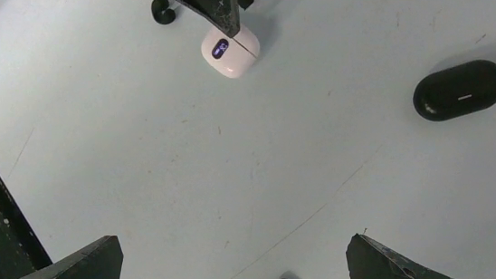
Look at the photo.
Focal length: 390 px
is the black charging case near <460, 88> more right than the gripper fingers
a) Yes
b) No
a)

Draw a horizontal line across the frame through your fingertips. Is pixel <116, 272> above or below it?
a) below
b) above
a)

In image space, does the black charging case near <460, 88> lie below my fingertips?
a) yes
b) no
b)

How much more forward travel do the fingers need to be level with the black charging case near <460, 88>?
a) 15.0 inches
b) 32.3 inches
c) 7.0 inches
c)

